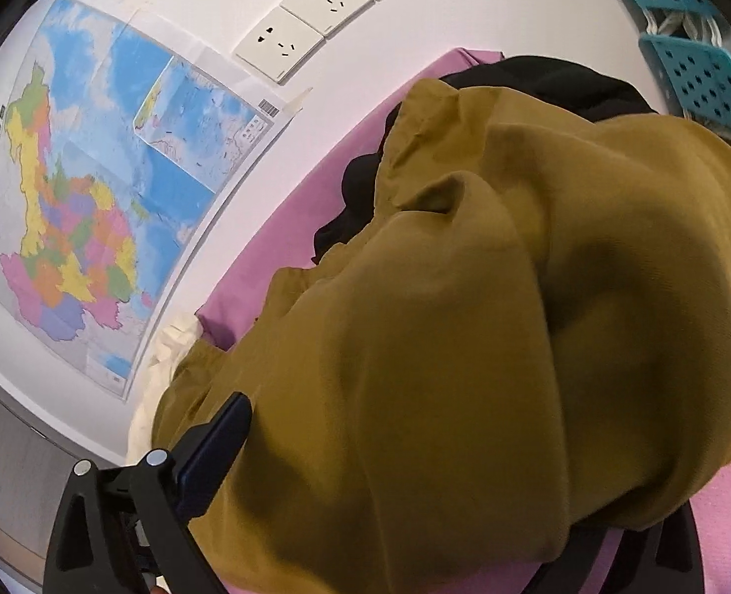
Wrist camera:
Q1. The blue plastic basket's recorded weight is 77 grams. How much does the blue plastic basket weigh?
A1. The blue plastic basket weighs 77 grams.

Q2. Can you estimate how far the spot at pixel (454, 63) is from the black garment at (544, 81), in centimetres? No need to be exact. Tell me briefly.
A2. 20 centimeters

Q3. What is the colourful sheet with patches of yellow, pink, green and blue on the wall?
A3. A map

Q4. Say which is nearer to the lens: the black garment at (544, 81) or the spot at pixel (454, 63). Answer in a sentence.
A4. The black garment at (544, 81) is the nearer one.

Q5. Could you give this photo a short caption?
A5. Gripper beside a heap of brown cloth

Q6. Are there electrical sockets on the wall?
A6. Yes, there are white electrical sockets on the wall.

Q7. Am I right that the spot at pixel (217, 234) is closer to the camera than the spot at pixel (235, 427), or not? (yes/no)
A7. No

